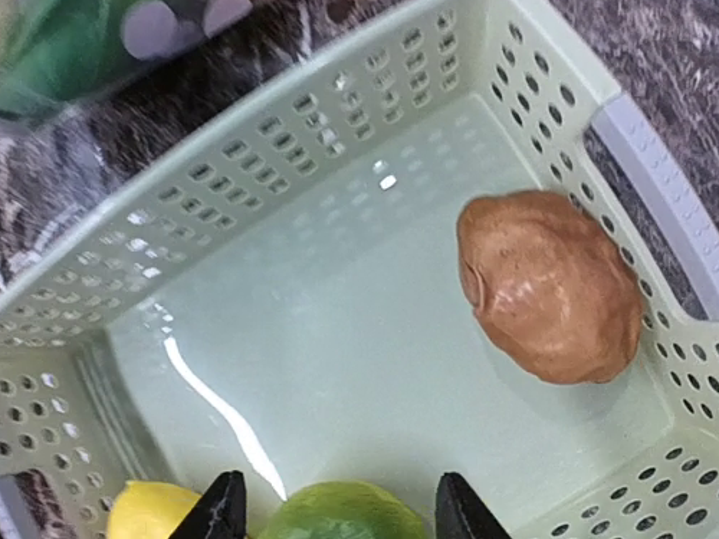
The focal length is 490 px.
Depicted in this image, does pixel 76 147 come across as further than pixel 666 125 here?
Yes

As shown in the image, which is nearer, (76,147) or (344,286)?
(344,286)

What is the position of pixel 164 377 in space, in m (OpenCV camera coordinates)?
(-0.099, 0.056, 0.235)

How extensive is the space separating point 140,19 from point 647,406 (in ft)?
0.946

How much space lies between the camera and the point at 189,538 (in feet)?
0.222

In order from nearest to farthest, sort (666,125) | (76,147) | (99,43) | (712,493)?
1. (712,493)
2. (99,43)
3. (666,125)
4. (76,147)

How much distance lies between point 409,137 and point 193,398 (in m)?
0.166

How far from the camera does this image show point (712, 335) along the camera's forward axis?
0.138m

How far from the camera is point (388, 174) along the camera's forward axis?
8.89 inches

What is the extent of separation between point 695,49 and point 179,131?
290mm

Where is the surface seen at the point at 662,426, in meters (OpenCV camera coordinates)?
(0.142, 0.075, 0.195)

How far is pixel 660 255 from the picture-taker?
5.85 inches

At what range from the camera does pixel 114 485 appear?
0.224 m

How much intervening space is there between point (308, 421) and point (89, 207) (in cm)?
17.3

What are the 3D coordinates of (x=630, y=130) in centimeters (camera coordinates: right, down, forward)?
(8.5, -4.2, 13.3)

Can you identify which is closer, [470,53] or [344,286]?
[470,53]

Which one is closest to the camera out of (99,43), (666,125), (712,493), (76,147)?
(712,493)

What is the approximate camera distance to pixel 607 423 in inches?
7.86

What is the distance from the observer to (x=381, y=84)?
0.588 ft

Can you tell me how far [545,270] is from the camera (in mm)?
161

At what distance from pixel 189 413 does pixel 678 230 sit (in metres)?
0.226

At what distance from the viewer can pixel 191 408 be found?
232 millimetres

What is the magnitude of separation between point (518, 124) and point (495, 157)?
22 millimetres
